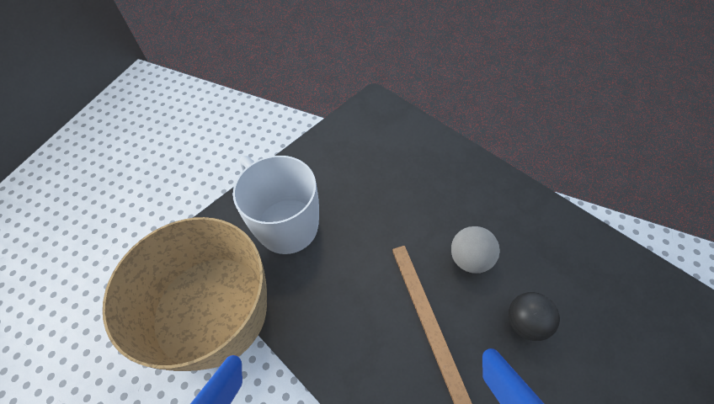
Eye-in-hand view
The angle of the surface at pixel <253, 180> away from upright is 1°.
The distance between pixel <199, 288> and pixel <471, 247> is 25.0 centimeters.
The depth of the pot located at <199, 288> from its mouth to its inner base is 6.1 centimeters.
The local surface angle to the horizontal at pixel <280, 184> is 85°.
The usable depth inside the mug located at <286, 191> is 6.6 centimeters.
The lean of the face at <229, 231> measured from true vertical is 6°.
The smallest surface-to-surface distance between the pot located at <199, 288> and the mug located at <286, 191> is 1.0 centimeters.
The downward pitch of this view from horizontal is 57°.
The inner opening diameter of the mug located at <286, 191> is 6.9 centimeters.
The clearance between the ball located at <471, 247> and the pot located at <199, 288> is 16.7 centimeters.
